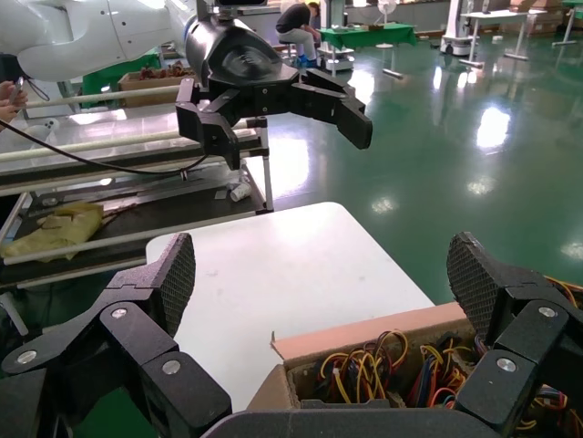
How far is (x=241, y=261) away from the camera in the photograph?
1.03m

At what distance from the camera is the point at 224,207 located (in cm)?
185.6

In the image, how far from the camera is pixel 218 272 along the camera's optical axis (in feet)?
3.26

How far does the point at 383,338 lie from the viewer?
1.360ft

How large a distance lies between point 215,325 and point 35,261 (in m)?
1.08

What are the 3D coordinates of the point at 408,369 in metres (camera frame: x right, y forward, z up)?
(0.122, 0.411, -0.156)

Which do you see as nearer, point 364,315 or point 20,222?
point 364,315

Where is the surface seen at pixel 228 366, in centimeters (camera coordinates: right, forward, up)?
(-12.1, 75.5, -28.1)

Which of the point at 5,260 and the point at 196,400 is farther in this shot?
the point at 5,260

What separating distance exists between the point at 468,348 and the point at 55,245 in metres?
1.56

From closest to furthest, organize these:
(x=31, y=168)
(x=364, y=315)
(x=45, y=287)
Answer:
1. (x=364, y=315)
2. (x=31, y=168)
3. (x=45, y=287)

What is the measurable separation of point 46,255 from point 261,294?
102.2 cm

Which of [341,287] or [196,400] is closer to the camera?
[196,400]

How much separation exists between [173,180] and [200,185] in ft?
0.56

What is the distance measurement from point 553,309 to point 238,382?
2.308ft

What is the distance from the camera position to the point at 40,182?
134.6 cm

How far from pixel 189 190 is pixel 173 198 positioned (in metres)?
0.10

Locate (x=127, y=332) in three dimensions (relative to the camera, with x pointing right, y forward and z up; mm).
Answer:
(-38, 91, -26)

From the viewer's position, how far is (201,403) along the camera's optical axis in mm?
72

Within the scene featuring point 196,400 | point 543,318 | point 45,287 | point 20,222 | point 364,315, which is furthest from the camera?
point 45,287

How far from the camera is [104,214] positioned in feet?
5.91

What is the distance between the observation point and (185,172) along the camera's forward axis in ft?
7.08

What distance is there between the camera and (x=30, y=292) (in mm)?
2117
